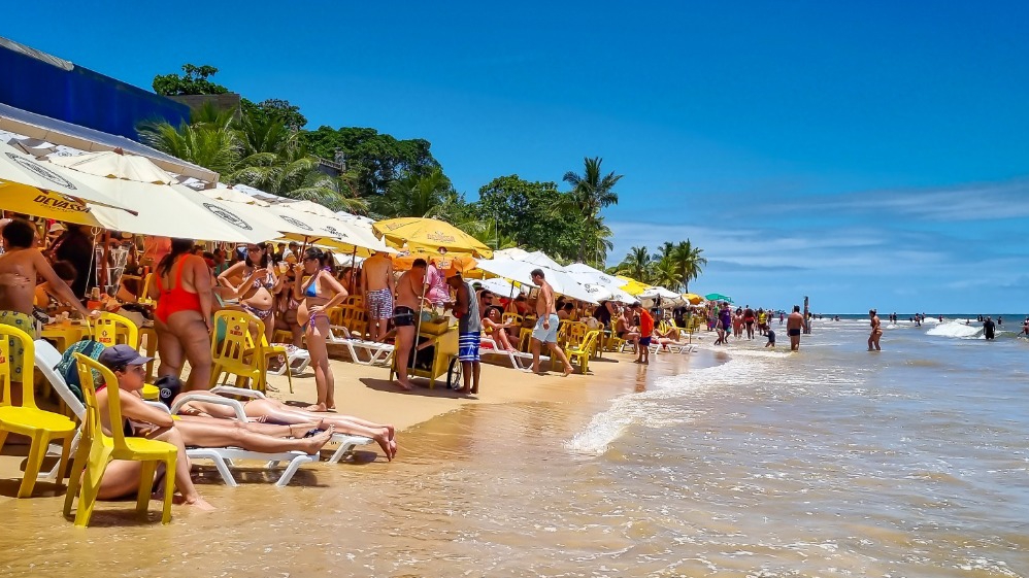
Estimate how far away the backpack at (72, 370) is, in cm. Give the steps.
Endpoints: (64, 380), (105, 346)
Real size ≈ 28.8 cm
Apparent size = √((105 - 64)² + (380 - 346)²) = 53 px
Focal length ≈ 900 px
Depth = focal length · real size / apparent size = 900 · 28.8 / 53 = 489.1 cm
